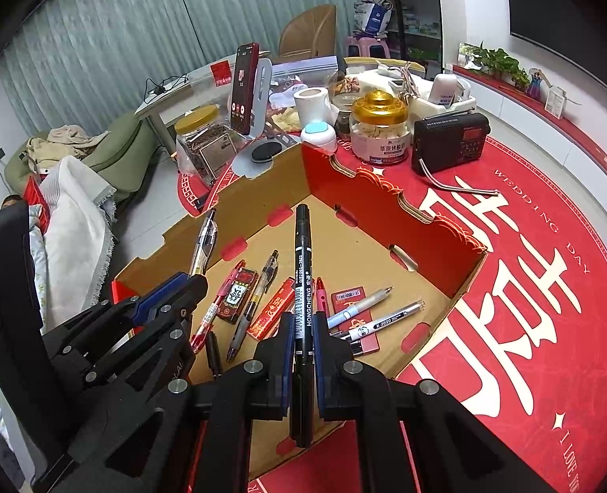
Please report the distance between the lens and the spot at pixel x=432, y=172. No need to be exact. 34 cm
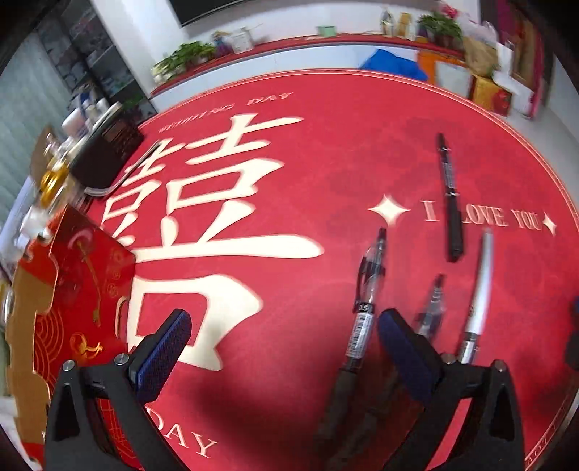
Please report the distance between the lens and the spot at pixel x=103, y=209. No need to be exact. 25 cm
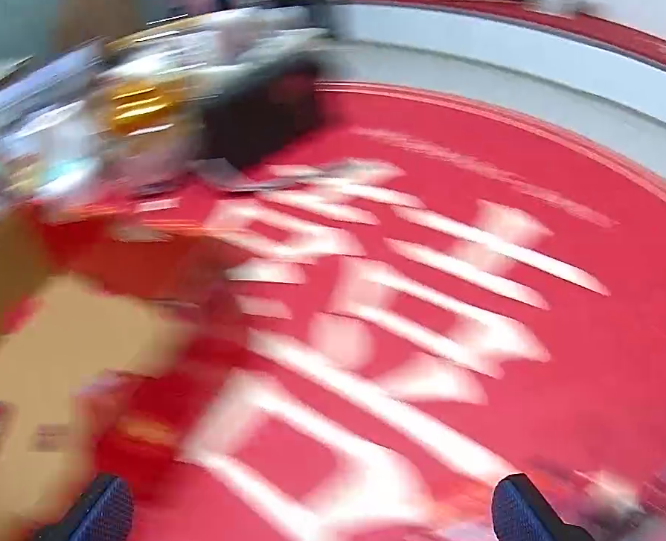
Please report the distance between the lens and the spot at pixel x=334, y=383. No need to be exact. 26 cm
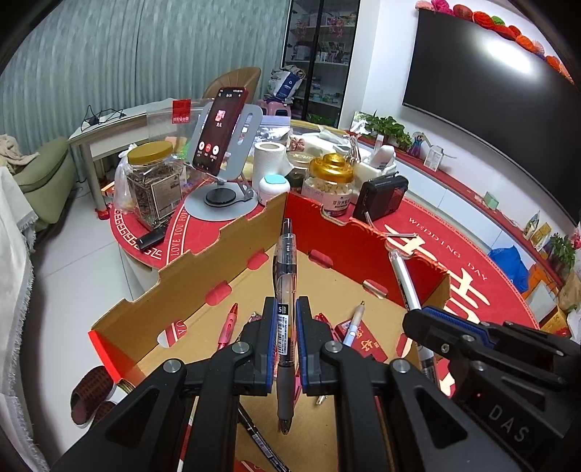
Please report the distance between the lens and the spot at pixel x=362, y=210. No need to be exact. 40 cm
